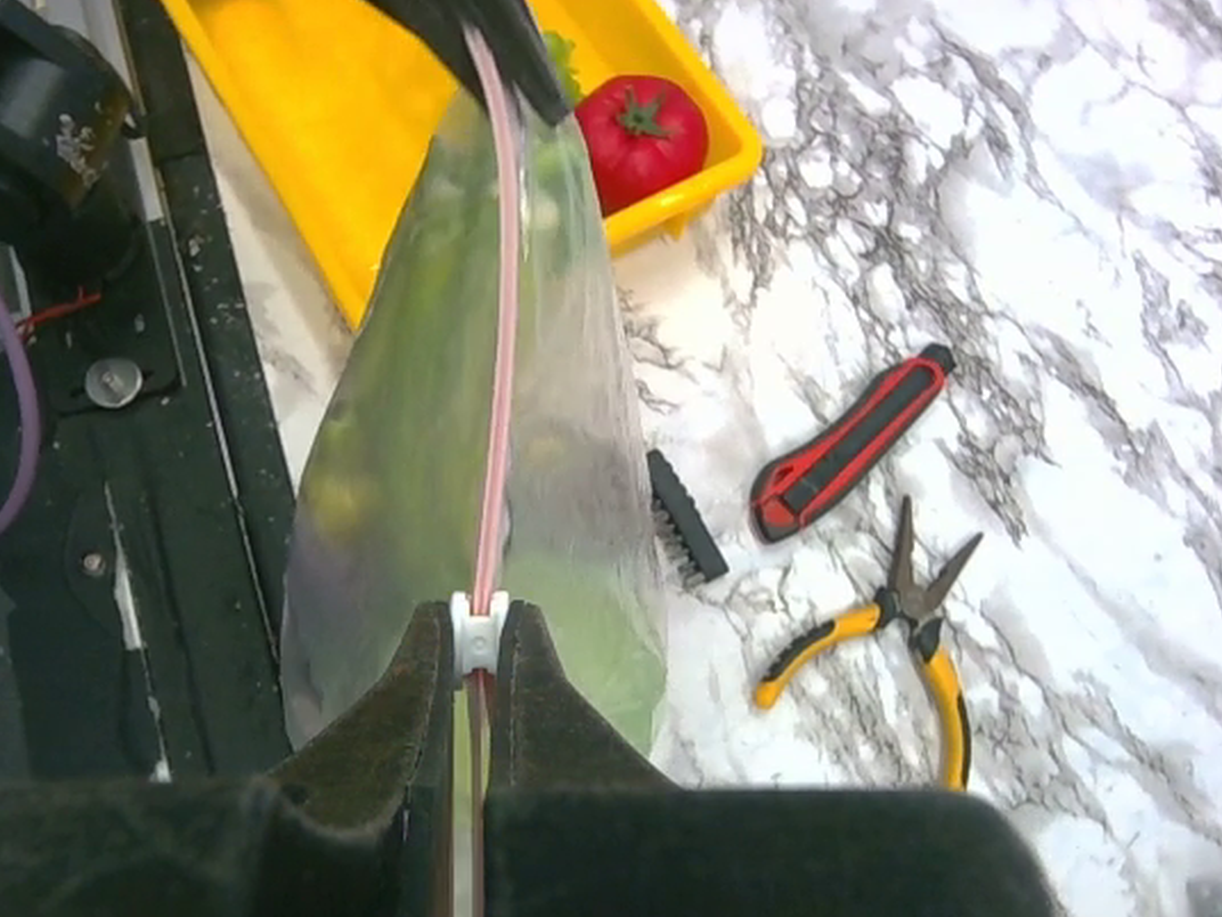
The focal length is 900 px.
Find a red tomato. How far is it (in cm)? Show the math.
Pixel: (644, 128)
Edges: (629, 75), (660, 190)
Size in pixels = √((660 - 629)² + (190 - 75)²) = 119 px
Actual size ≈ 6.8 cm
Depth = focal length · actual size / size in pixels = 900 · 6.8 / 119 = 51.4 cm
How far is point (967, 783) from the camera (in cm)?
44.4
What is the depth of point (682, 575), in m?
0.479
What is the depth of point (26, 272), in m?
0.492
